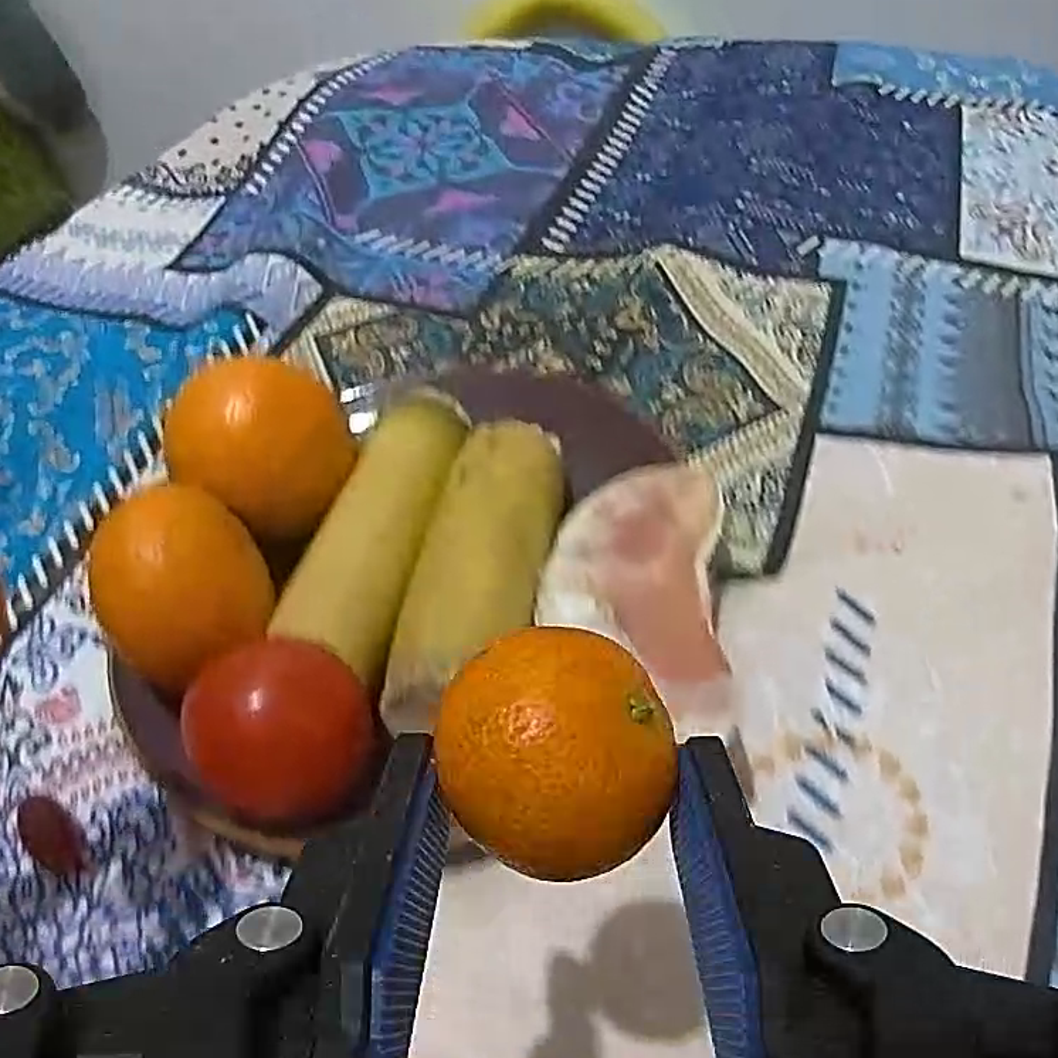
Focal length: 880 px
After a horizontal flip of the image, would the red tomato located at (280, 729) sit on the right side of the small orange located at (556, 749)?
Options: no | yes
yes
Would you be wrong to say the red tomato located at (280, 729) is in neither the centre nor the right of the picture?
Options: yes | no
no
